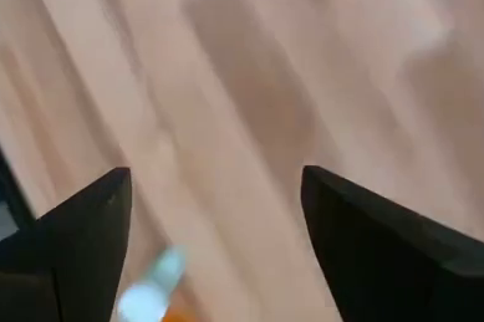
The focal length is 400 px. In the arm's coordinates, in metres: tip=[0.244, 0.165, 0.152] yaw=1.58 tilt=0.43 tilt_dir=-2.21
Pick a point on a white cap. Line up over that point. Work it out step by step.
White cap: at (143, 303)
Where the gripper would land: (285, 116)
Error right in the image ≈ -0.073 m
Error up in the image ≈ -0.109 m
Image right, in the arm's axes = (cos(yaw), sin(yaw)) = (cos(1.58), sin(1.58)) = (-0.009, 1.000)
Image up, in the arm's axes = (-sin(yaw), cos(yaw)) = (-1.000, -0.009)
Move = error right × image right + error up × image up = -0.073 × (-0.009, 1.000) + (-0.109) × (-1.000, -0.009) = (0.110, -0.072) m
Target = tip + move = (0.244, 0.165) + (0.110, -0.072) = (0.354, 0.093) m
Length of the move = √(0.110² + (-0.072)²) = 0.131 m
Lined up to begin with (within 0.02 m)? 0.131 ≥ 0.02, so no
